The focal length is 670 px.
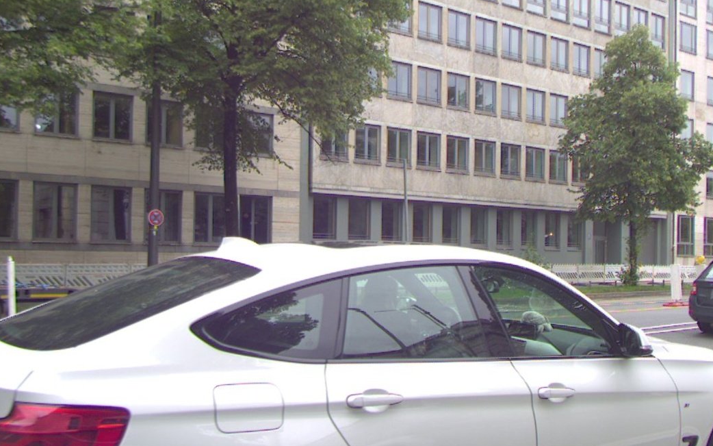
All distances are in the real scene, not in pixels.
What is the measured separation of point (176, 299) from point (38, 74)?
38.6ft

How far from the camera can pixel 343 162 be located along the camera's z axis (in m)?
30.1

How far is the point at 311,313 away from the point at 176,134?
24.9 m

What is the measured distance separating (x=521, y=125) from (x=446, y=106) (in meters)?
5.30

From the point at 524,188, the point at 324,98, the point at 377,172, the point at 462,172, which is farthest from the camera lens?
the point at 524,188

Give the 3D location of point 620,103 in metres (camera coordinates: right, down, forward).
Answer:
(11.47, -4.95, 30.01)

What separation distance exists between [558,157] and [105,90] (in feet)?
82.4

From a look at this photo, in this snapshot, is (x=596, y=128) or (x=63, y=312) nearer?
(x=63, y=312)

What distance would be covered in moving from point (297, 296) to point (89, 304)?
2.42 ft

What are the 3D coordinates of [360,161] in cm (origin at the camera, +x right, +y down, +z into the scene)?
(15, -268, 3068)

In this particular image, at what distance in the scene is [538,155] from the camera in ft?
123

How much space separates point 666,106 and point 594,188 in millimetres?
5473

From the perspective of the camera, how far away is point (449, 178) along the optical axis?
33.7 meters

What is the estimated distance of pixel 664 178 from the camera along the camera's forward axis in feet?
104

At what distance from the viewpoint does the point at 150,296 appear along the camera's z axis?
8.89 ft

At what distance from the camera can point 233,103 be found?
888 inches

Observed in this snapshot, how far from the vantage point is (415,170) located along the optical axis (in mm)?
32450

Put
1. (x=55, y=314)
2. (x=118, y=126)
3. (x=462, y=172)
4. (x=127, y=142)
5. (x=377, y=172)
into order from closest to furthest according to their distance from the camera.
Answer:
1. (x=55, y=314)
2. (x=127, y=142)
3. (x=118, y=126)
4. (x=377, y=172)
5. (x=462, y=172)

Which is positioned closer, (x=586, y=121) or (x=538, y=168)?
(x=586, y=121)

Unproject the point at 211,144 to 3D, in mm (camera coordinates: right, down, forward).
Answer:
(-5119, -2630, 23560)

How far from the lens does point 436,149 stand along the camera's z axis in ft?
109

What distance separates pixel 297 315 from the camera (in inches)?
96.4

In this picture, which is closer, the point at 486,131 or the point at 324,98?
the point at 324,98
